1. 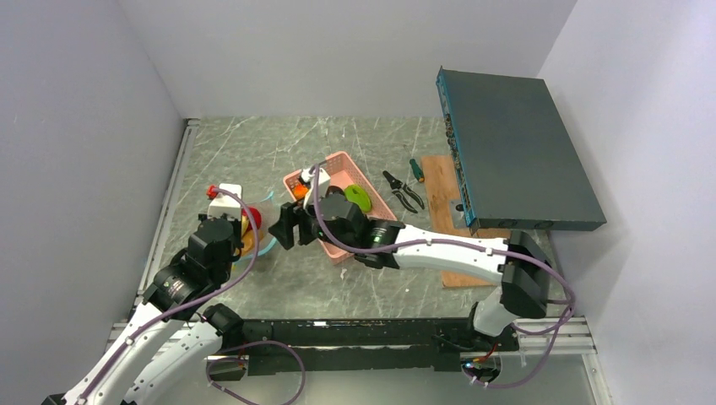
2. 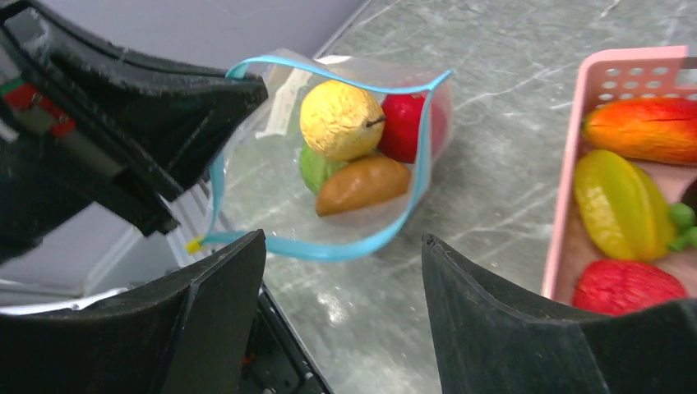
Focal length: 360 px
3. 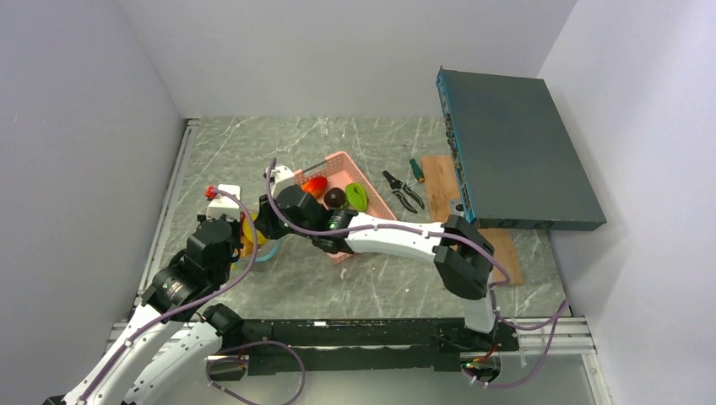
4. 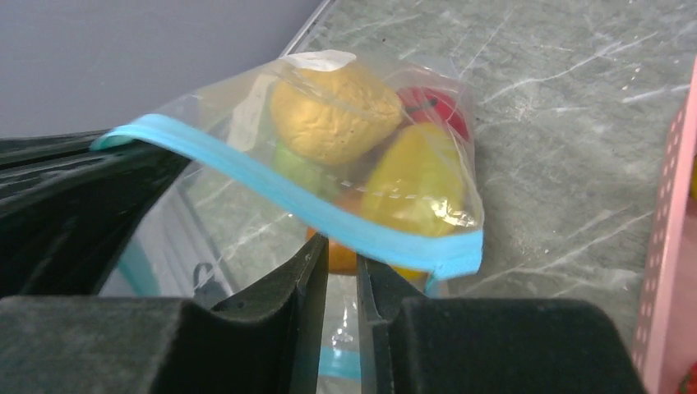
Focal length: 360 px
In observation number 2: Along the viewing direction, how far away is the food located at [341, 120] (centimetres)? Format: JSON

{"estimate_cm": 28}

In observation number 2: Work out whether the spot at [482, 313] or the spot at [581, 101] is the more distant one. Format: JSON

{"estimate": "spot at [581, 101]"}

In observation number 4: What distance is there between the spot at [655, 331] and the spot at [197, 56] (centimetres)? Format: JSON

{"estimate_cm": 48}

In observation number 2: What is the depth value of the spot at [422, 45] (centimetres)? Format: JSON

{"estimate_cm": 47}

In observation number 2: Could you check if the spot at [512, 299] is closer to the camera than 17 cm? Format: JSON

{"estimate": true}

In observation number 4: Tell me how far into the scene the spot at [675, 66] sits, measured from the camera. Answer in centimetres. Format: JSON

{"estimate_cm": 26}

